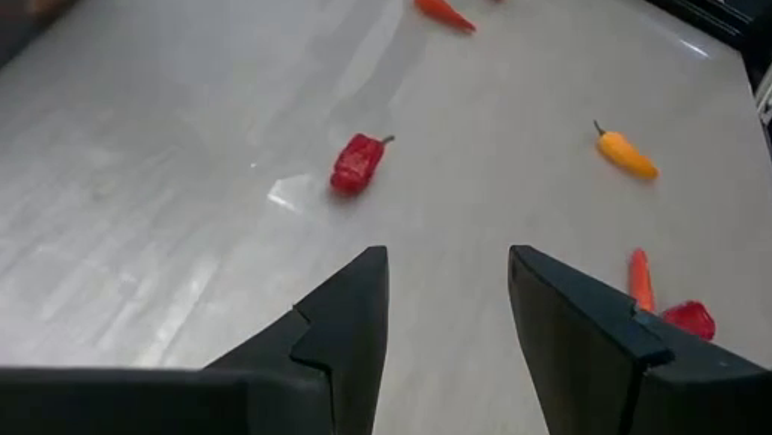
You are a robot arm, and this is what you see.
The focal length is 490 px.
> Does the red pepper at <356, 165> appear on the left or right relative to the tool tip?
left
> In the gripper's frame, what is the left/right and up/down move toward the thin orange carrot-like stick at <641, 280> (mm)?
144mm right and 107mm down
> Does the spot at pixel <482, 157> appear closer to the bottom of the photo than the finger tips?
no
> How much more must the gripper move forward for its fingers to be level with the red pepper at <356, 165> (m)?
0.16m
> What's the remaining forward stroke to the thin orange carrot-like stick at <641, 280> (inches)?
7in
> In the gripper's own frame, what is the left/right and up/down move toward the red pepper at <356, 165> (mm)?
37mm left and 23mm down
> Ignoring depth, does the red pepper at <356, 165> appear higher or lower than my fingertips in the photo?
higher
